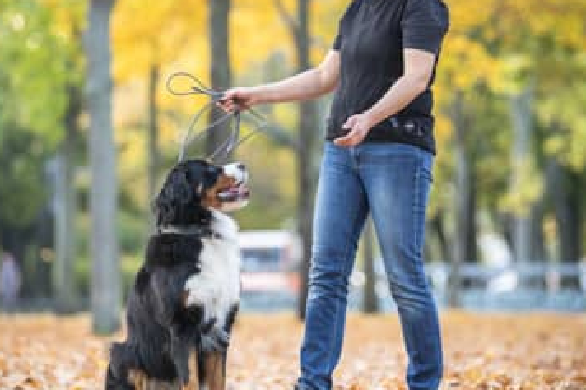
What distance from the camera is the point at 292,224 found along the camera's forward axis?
63.2 metres

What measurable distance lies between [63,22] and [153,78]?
4.41 m

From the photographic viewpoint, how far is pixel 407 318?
7.47 meters

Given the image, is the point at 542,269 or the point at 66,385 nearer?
the point at 66,385

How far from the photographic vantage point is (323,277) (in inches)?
297

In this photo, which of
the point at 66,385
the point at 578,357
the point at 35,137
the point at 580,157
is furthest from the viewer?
the point at 35,137

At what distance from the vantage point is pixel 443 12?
7358 mm

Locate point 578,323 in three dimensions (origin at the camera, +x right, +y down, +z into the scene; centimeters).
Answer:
(511, 229, 2534)

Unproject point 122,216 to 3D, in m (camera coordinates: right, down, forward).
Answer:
(-6.46, 0.81, 53.55)

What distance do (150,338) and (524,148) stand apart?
99.1 ft

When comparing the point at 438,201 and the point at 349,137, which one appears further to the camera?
the point at 438,201

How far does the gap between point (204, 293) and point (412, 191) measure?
1.19m

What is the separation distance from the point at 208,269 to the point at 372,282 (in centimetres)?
2208

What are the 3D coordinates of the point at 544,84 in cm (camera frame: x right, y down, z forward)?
(570, -251, 3203)

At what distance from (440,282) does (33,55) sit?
20.5 m

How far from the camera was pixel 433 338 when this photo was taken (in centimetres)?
753

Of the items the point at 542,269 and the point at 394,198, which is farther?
the point at 542,269

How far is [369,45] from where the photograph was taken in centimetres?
742

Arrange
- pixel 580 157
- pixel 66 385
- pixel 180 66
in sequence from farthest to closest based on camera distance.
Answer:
1. pixel 580 157
2. pixel 180 66
3. pixel 66 385

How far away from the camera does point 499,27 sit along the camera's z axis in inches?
1070

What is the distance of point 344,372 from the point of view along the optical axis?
11.9m

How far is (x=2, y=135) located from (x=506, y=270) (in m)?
15.8

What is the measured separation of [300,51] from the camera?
23.6 m
